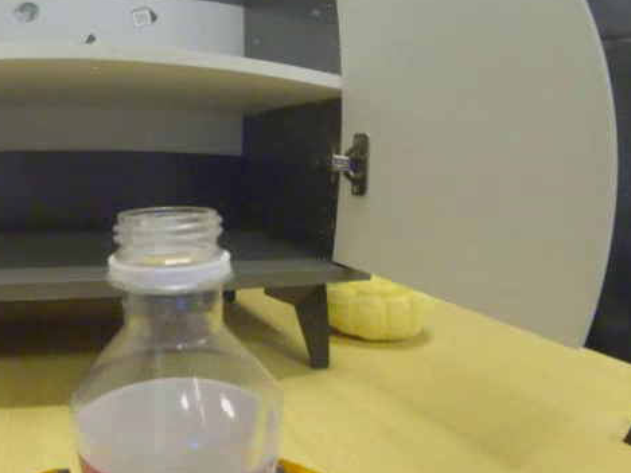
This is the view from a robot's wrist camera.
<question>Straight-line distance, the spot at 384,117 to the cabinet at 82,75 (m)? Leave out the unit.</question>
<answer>0.263</answer>
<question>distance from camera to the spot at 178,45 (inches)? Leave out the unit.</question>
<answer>22.6</answer>
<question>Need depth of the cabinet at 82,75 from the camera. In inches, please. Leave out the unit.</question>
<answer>12.1</answer>
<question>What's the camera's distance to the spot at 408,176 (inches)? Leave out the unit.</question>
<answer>13.4</answer>
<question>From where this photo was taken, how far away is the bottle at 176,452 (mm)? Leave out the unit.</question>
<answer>92</answer>
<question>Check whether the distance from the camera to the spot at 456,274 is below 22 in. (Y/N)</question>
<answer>Y</answer>
